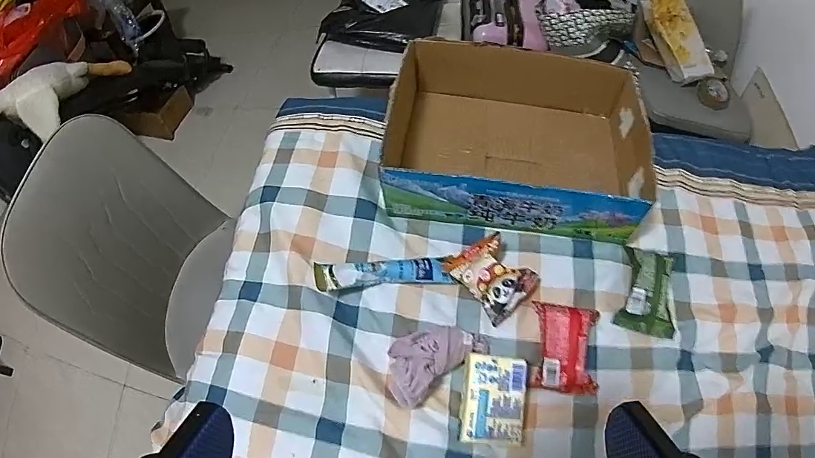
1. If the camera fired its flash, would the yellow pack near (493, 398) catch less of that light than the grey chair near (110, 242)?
no
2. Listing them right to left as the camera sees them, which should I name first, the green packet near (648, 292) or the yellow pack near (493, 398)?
the green packet
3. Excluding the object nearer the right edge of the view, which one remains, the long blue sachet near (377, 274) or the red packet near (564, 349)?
the long blue sachet
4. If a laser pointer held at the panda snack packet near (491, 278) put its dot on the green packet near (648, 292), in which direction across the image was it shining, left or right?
right
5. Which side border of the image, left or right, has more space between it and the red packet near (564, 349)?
left
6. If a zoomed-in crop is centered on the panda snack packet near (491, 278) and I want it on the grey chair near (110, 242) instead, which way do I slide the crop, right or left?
left
